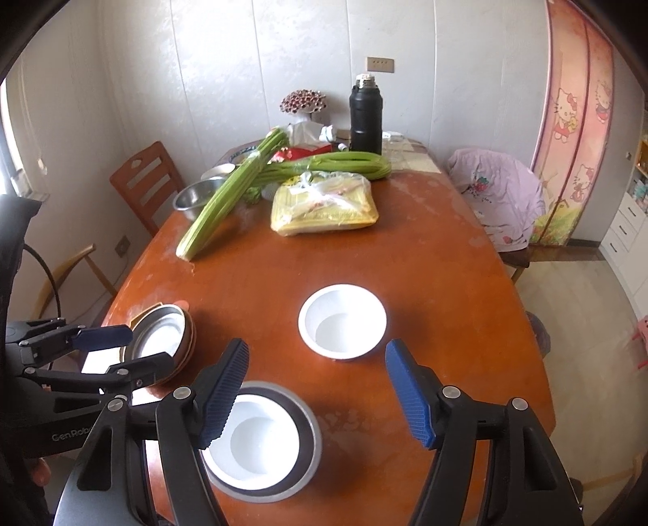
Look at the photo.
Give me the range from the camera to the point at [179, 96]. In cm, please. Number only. 83.5
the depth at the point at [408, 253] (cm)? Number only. 44.4
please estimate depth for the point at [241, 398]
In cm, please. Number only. 23.8
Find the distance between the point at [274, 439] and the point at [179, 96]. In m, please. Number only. 1.368
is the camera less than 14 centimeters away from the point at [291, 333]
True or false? False.
